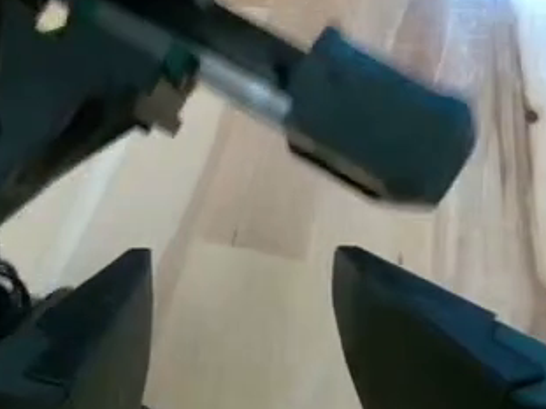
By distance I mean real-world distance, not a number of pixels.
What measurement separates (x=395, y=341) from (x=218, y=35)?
0.070 metres

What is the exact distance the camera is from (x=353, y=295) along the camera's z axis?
0.094 m

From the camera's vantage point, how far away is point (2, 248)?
21.6 cm

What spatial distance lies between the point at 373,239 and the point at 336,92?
0.129m

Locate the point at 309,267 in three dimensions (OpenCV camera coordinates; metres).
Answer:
(0.012, 0.023, 0.216)

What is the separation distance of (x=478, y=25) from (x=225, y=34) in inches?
9.13

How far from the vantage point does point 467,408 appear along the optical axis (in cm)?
6.6

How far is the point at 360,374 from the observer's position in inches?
3.66

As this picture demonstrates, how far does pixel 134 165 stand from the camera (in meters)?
0.246

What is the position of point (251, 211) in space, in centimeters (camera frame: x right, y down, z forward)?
(-0.9, 0.3, 23.2)

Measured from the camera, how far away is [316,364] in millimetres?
193

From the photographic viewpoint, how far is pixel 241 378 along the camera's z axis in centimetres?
18.9

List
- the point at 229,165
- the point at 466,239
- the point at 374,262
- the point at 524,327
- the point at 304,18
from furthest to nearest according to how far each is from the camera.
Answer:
the point at 304,18 → the point at 229,165 → the point at 466,239 → the point at 524,327 → the point at 374,262

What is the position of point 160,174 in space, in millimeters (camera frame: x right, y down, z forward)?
(-49, -13, 243)

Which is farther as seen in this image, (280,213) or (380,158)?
(280,213)

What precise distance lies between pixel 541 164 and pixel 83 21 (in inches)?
7.97

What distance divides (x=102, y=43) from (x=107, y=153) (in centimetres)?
14.6

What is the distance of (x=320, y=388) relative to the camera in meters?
0.188

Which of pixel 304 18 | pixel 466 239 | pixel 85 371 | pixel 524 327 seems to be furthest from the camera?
pixel 304 18

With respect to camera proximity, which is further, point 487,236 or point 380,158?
point 487,236

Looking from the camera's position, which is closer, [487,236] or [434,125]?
[434,125]

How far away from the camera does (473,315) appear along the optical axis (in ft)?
0.258

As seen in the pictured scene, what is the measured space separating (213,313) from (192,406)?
1.32 inches
